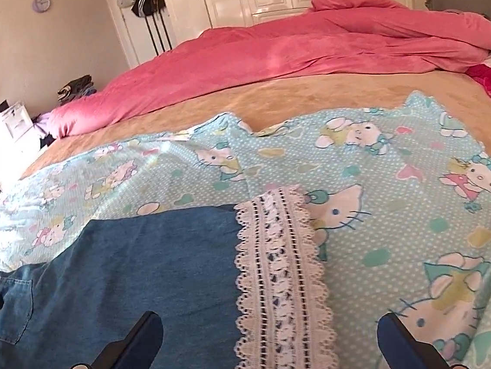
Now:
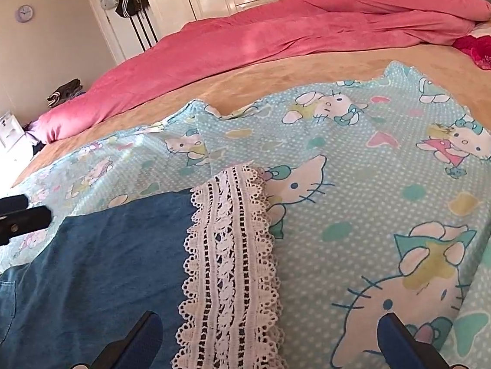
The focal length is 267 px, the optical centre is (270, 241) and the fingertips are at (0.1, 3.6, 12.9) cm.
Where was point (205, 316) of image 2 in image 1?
[263, 331]
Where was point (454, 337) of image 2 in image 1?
[474, 350]
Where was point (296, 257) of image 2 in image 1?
[342, 279]
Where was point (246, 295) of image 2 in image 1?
[304, 313]
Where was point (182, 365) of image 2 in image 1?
out of view
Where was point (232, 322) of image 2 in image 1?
[295, 337]
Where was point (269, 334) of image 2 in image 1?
[330, 347]
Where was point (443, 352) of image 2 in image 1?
[465, 362]
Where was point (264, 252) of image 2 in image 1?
[317, 274]
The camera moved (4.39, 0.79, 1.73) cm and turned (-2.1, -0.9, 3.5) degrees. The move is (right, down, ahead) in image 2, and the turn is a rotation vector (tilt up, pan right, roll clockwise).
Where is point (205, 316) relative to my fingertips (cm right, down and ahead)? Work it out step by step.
Same point in image 1: (263, 331)
Lens distortion: small
With the camera's turn undone = (263, 331) rotated by (2.1, 0.9, -3.5) degrees = (272, 320)
Parallax in x = 272 - 205 = 67 px
Pixels from centre = 272 - 270 = 2 px
Depth = (focal length · move right - pixels from centre · move ahead) / parallax = (267 · 4.39 - 2 · 1.73) / 67 = (1172.13 - 3.46) / 67 = 1168.67 / 67 = 17.4 cm
Right of the camera ≈ -4.4 cm
Down from the camera ≈ 5.2 cm
Offset = (right, down, depth) - fingertips = (-4.4, 5.2, 17.4) - (0.1, 3.6, 12.9) = (-4.5, 1.6, 4.5) cm
Is that point where the fingertips would close? no
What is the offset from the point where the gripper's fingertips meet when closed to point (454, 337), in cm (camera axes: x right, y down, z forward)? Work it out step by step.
Same point in image 1: (474, 350)
Lens distortion: too large to triangulate
Depth ≈ 11.3 cm
Right of the camera ≈ 10.1 cm
Down from the camera ≈ 5.3 cm
Offset = (right, down, depth) - fingertips = (10.1, 5.3, 11.3) - (0.1, 3.6, 12.9) = (10.0, 1.7, -1.6) cm
Is that point where the fingertips would close? no
